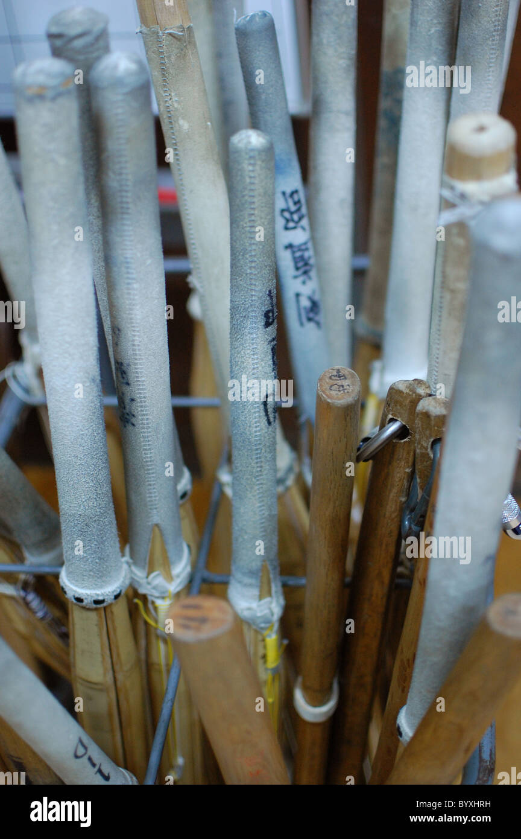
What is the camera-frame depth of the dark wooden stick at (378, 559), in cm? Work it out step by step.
Edges: (409, 381), (337, 785)
Actual size parallel to the image plane ≈ 31.9 cm
Apparent size = √((409 - 337)² + (785 - 381)²) = 410 px
Focal length ≈ 760 px
Depth = focal length × actual size / apparent size = 760 × 31.9 / 410 = 59.1 cm
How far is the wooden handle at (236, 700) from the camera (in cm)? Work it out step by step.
Edges: (194, 596), (255, 784)
Actual size parallel to the image plane ≈ 10.8 cm
Apparent size = √((255 - 194)² + (784 - 596)²) = 198 px
Depth = focal length × actual size / apparent size = 760 × 10.8 / 198 = 41.5 cm
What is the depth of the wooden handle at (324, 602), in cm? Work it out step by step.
Edges: (342, 367), (311, 785)
Actual size parallel to the image plane ≈ 30.6 cm
Apparent size = √((342 - 311)² + (785 - 367)²) = 419 px
Depth = focal length × actual size / apparent size = 760 × 30.6 / 419 = 55.5 cm
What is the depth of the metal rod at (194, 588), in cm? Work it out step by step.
Edges: (228, 450), (145, 785)
Actual size parallel to the image plane ≈ 25.8 cm
Apparent size = √((228 - 145)² + (785 - 450)²) = 345 px
Depth = focal length × actual size / apparent size = 760 × 25.8 / 345 = 56.8 cm
